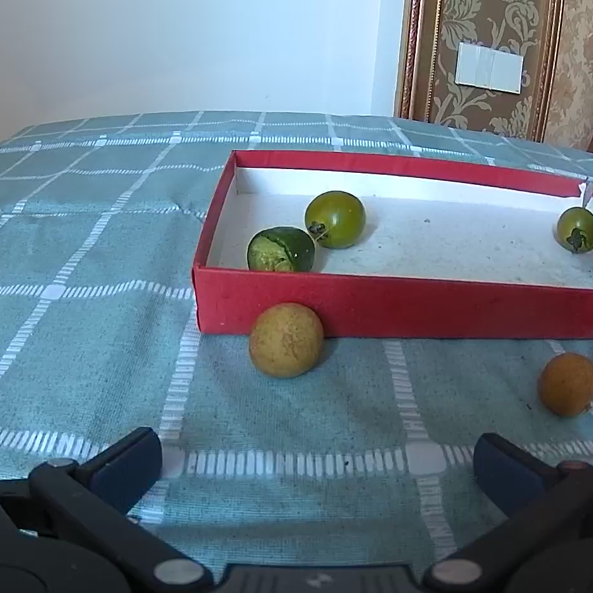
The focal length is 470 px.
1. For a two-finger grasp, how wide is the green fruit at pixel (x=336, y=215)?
0.034 metres.
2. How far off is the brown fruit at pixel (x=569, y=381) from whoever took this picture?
0.171 metres.
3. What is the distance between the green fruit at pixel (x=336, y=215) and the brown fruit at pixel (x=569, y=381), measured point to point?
0.152 metres.
